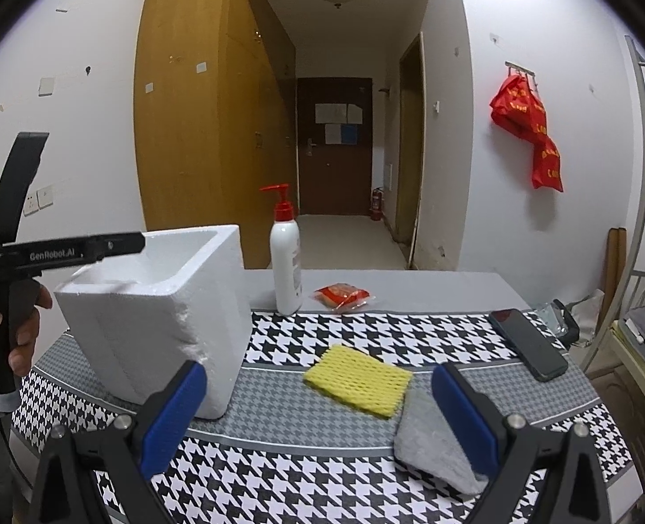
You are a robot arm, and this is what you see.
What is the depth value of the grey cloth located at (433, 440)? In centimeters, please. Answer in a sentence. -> In camera coordinates, the grey cloth located at (433, 440) has a depth of 19.4 cm.
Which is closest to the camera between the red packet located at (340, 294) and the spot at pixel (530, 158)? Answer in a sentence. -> Checking the red packet located at (340, 294) against the spot at pixel (530, 158), the one with less depth is the red packet located at (340, 294).
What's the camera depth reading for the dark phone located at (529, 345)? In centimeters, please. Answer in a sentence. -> The depth of the dark phone located at (529, 345) is 31.0 cm.
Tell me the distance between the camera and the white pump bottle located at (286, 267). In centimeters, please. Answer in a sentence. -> The depth at the white pump bottle located at (286, 267) is 39.1 cm.
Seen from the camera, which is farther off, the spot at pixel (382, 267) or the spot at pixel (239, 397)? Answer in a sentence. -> Between the spot at pixel (382, 267) and the spot at pixel (239, 397), the more distant from the lens is the spot at pixel (382, 267).
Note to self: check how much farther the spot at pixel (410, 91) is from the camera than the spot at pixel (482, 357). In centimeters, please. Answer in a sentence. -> Relative to the spot at pixel (482, 357), the spot at pixel (410, 91) is further back by 190.2 cm.
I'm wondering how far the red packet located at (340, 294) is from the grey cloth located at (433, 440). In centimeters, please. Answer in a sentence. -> A string stretched from the grey cloth located at (433, 440) to the red packet located at (340, 294) would measure 27.8 cm.
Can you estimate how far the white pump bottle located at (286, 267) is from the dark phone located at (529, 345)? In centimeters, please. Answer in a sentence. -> distance from the dark phone located at (529, 345) to the white pump bottle located at (286, 267) is roughly 39.2 cm
